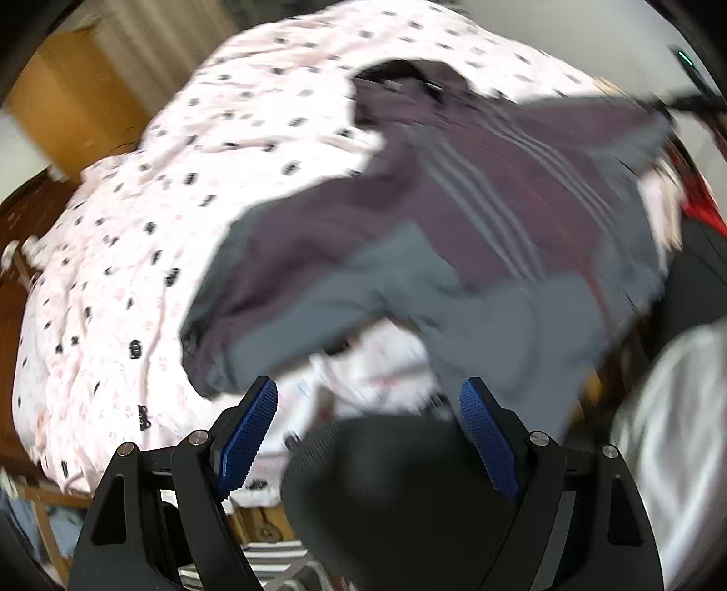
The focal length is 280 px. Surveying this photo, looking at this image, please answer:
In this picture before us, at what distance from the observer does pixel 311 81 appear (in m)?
0.519

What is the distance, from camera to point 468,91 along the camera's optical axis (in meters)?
0.313

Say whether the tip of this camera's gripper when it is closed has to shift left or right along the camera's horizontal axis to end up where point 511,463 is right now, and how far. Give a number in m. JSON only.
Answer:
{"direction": "right", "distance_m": 0.042}

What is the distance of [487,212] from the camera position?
0.734 ft

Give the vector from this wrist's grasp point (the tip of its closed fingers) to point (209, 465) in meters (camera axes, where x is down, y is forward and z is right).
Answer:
(0.011, -0.069, -0.045)

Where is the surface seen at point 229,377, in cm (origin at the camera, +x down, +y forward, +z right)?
(6.4, 22.4, -12.2)

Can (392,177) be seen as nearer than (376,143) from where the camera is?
Yes

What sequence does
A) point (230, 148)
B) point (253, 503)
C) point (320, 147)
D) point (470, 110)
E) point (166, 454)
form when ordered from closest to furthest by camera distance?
point (166, 454) < point (253, 503) < point (470, 110) < point (320, 147) < point (230, 148)

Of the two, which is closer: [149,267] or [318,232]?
[318,232]

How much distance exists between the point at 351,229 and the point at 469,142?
0.197 m

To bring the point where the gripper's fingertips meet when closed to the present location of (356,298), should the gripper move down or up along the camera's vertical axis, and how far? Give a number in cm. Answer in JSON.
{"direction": "up", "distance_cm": 4.1}

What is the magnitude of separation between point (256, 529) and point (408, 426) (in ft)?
0.644

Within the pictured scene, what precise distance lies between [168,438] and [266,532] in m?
0.147

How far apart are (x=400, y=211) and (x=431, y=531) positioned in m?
0.259

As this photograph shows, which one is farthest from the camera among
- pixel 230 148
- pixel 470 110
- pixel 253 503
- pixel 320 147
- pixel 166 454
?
pixel 230 148

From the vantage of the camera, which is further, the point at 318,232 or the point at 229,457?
the point at 318,232

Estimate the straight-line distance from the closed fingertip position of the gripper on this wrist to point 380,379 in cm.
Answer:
10.2

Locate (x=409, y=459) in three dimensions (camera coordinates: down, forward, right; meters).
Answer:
(0.111, 0.177, 0.033)

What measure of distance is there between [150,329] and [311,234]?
0.928 ft

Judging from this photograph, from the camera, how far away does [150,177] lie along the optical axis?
558 millimetres

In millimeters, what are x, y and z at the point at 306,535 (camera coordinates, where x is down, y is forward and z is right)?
(170, 150, -43)

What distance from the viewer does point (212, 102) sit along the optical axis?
0.561m

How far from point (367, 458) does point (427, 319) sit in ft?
0.375

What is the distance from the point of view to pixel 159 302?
1.062 ft

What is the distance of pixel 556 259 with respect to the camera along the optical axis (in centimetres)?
20.2

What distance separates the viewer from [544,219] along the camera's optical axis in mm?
216

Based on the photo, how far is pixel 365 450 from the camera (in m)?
0.187
